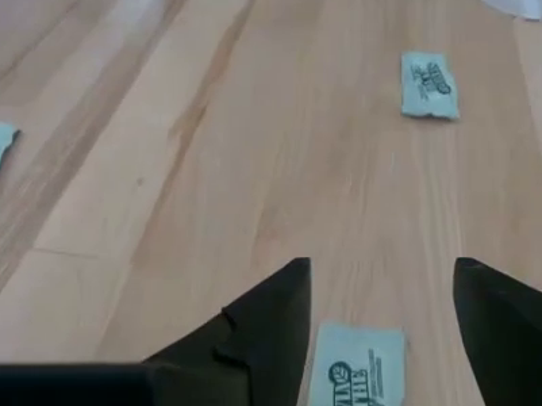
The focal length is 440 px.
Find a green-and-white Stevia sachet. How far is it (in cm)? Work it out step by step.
Position in the image: (358, 367)
Edges: (311, 381), (402, 388)
Size in the image = sqrt((402 - 311)^2 + (388 - 381)^2) = 91 px
True size ≈ 3.5 cm
Distance = focal length * true size / size in the image = 440 * 3.5 / 91 = 16.9 cm
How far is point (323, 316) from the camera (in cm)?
18.2
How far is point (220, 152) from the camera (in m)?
0.229
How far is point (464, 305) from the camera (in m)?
0.100
